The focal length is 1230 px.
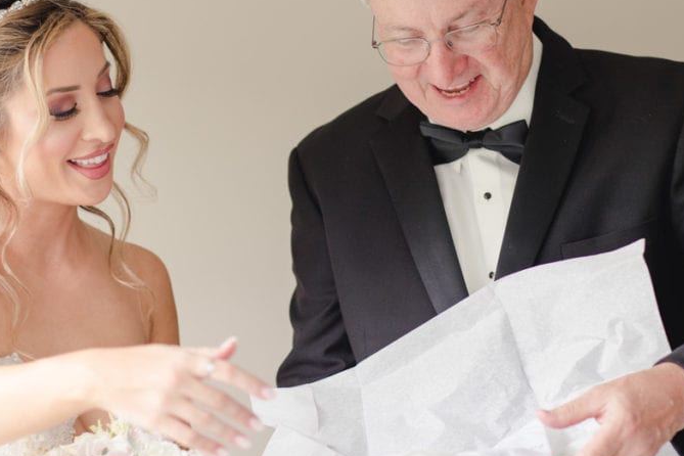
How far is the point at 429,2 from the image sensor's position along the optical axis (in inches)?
94.8

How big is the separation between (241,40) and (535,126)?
1.47 m

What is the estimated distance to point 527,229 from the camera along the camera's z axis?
2.46 metres

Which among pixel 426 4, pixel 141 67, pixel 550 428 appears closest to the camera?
pixel 550 428

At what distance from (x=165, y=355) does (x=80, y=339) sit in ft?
3.03

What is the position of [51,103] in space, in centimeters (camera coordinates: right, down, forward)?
(-60, -26, 250)

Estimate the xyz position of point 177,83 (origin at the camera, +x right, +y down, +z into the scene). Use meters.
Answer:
(-0.51, -0.45, 3.75)

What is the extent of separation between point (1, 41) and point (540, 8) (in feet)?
6.25

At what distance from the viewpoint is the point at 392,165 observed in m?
2.67

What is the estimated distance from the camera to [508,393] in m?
2.14

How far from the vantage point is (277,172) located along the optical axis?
383 cm

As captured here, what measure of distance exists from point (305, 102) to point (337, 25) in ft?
0.85

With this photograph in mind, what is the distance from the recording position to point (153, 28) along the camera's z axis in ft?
12.3

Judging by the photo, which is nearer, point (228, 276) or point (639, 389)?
point (639, 389)

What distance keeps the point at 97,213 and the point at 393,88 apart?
738 mm

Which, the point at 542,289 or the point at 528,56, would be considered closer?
the point at 542,289

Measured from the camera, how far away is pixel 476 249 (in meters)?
2.59

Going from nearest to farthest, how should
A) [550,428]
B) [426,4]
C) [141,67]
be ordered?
[550,428]
[426,4]
[141,67]

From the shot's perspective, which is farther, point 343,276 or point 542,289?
point 343,276

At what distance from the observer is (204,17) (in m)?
3.75

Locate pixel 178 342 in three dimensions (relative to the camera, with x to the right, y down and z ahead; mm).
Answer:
(-389, 271, 2907)

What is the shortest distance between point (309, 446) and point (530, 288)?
0.48 meters

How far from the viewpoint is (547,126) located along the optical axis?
2.54 m
